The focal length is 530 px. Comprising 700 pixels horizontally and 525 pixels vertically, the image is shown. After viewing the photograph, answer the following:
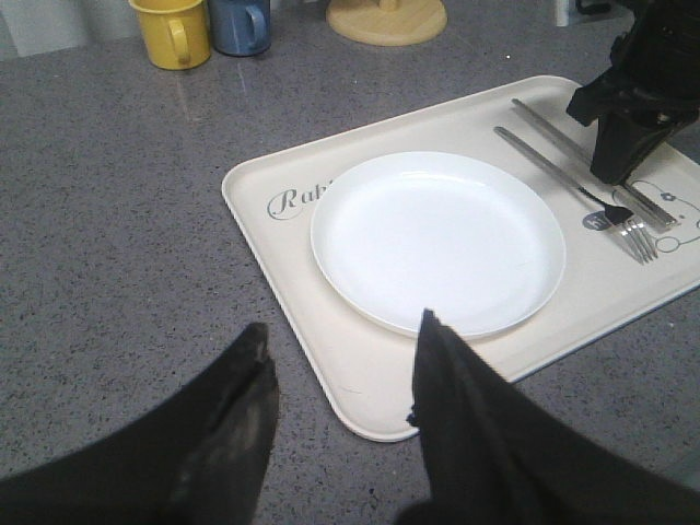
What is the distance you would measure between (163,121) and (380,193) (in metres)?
0.228

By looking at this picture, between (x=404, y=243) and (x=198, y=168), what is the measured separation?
7.64 inches

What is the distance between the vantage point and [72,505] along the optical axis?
0.060 m

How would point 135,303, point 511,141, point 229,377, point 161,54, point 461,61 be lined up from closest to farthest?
1. point 229,377
2. point 135,303
3. point 511,141
4. point 161,54
5. point 461,61

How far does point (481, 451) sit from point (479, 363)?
0.068ft

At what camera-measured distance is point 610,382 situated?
0.334 meters

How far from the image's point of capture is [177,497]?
6.4 centimetres

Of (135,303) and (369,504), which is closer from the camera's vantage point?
(369,504)

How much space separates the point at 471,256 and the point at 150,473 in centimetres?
35.1

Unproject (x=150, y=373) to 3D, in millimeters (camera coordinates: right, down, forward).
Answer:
(-123, 83, 332)

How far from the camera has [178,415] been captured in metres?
0.081

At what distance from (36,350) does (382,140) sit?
319mm

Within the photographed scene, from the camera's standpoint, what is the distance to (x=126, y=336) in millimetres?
350

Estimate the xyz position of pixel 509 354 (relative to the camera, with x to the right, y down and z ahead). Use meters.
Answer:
(0.101, 0.075, 0.345)

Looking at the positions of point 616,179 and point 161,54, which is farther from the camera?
point 161,54

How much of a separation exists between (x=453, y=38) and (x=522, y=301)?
1.270ft

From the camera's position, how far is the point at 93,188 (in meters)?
0.448

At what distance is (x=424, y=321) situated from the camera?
13.2cm

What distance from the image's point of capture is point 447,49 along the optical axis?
620 mm

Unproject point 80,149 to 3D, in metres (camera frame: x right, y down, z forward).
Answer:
(-0.242, -0.080, 0.484)

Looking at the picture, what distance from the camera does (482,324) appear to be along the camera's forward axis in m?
0.356

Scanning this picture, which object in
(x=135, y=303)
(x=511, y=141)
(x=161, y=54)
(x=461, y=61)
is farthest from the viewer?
(x=461, y=61)
